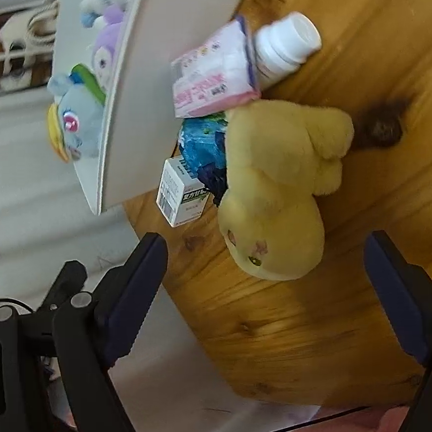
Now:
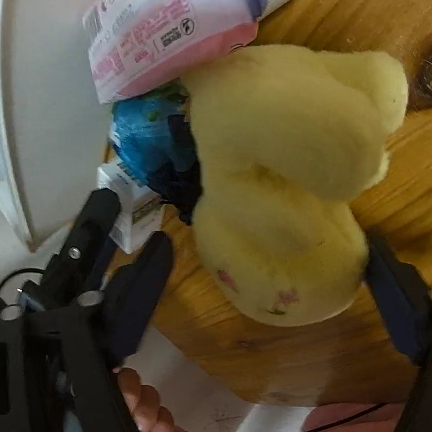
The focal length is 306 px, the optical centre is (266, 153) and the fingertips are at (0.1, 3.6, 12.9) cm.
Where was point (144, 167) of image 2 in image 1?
[197, 163]
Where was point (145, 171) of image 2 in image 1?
[197, 166]
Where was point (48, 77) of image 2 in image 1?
[145, 93]
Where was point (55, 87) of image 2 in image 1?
[148, 100]
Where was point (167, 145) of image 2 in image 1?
[213, 150]
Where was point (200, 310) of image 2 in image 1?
[217, 290]
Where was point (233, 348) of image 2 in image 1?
[235, 331]
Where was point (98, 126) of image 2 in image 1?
[171, 131]
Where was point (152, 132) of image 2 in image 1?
[205, 140]
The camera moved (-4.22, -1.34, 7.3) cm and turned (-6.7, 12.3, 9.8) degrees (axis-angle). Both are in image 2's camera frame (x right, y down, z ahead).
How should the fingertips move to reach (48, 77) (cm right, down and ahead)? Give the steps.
In image 1: (145, 93)
Lens distortion: too large to triangulate
Estimated depth ≈ 11.9 cm
Right of the camera ≈ -10.8 cm
Down from the camera ≈ -3.8 cm
Offset = (right, down, depth) − fingertips = (-10.8, -3.8, 11.9) − (0.1, 3.6, 12.9) = (-10.9, -7.4, -1.0) cm
Between the fingers? no
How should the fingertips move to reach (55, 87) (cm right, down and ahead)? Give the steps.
In image 1: (148, 100)
Lens distortion: too large to triangulate
Estimated depth ≈ 12.9 cm
Right of the camera ≈ -11.0 cm
Down from the camera ≈ -3.5 cm
Offset = (right, down, depth) − fingertips = (-11.0, -3.5, 12.9) − (0.1, 3.6, 12.9) = (-11.1, -7.1, 0.0) cm
Between the fingers? no
